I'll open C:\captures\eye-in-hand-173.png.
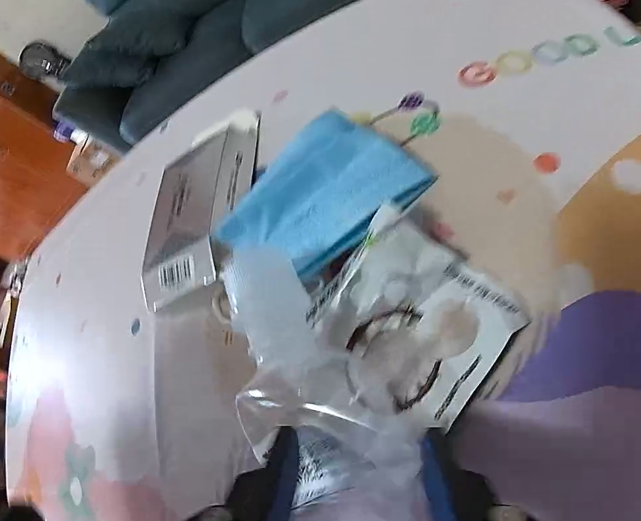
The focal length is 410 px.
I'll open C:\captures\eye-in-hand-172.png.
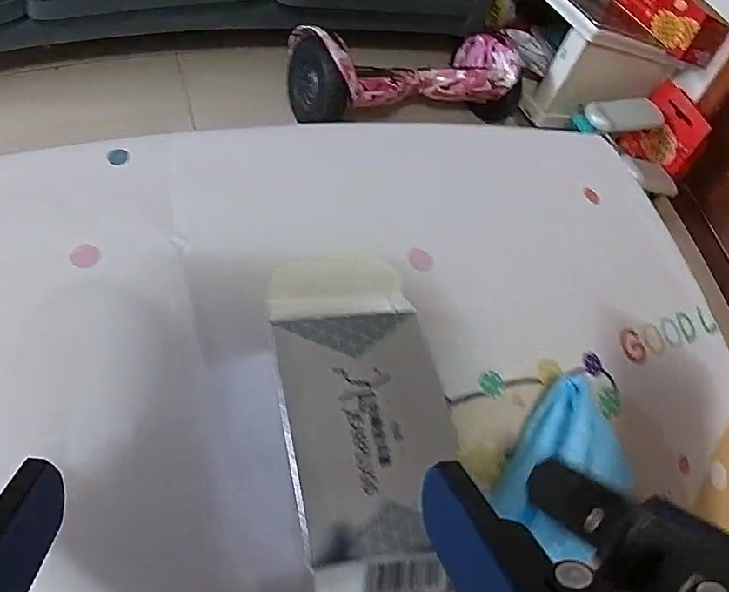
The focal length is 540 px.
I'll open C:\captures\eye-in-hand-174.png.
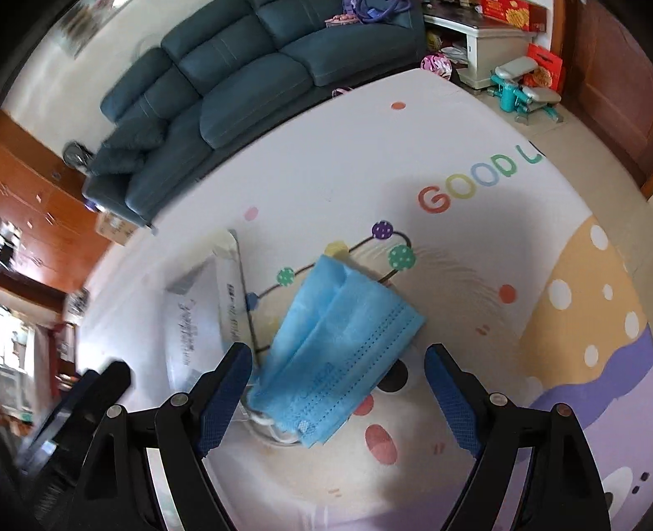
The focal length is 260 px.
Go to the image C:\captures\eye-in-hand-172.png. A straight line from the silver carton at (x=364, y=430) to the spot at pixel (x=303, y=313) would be 5 cm long.
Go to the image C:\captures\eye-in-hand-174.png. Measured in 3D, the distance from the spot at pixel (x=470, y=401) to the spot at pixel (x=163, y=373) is 25 cm.
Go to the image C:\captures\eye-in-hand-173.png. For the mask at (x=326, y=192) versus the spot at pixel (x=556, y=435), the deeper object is the mask at (x=326, y=192).
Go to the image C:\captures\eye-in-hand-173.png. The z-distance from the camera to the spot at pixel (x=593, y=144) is 14 cm.
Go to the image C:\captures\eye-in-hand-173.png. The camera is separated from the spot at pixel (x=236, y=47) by 123 cm.
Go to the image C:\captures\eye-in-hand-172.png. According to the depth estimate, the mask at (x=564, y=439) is 20 cm from the camera.
